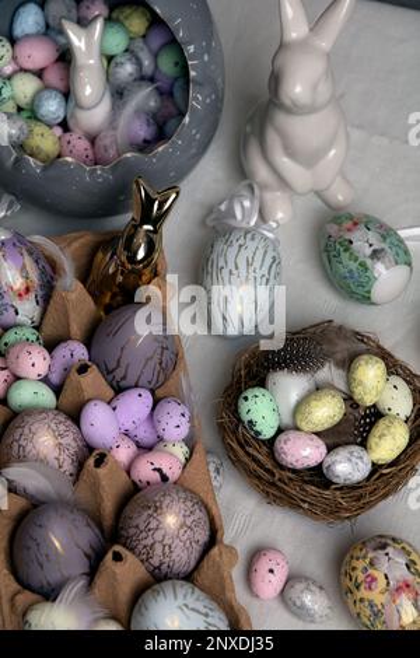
* **est. distance the speckled purple egg located at [55, 548] to the small white bunny figurine located at [87, 80]:** 30 cm
* **closest between the small white bunny figurine located at [87, 80] and the white speckled egg located at [177, 609]:** the white speckled egg
* **grip width for the striped ceramic egg located at [240, 280]:** 4 cm
* **closer: the speckled purple egg located at [55, 548] or the striped ceramic egg located at [240, 280]:** the speckled purple egg
* **width of the speckled purple egg located at [55, 548]:** 4 cm
* **width of the teal speckled ceramic egg located at [366, 258] in scene:** 5 cm
